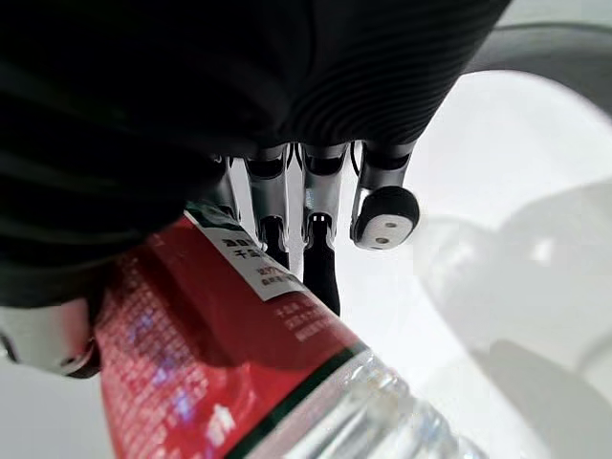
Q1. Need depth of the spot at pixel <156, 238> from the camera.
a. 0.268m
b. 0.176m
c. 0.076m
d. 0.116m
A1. c

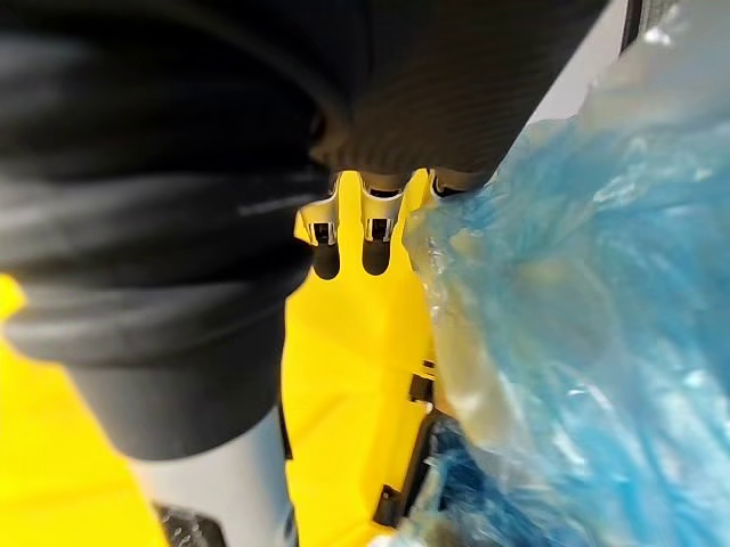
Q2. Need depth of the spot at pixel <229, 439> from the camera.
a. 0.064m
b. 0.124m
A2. a

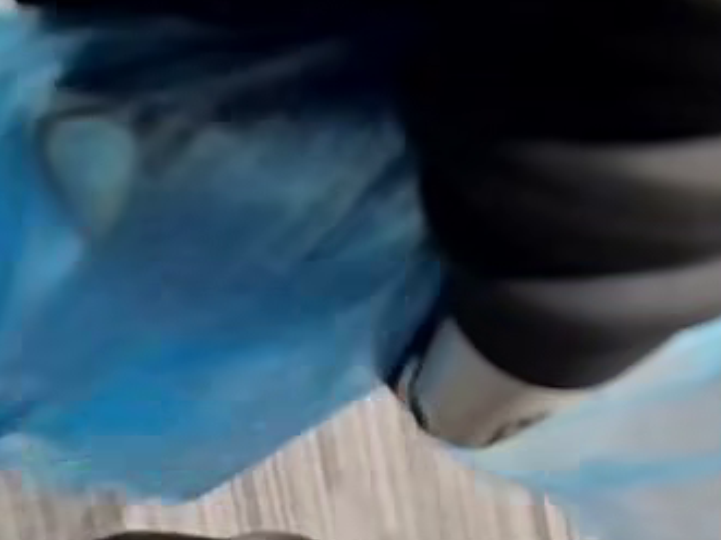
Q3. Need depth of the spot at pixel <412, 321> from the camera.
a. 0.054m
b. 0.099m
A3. b

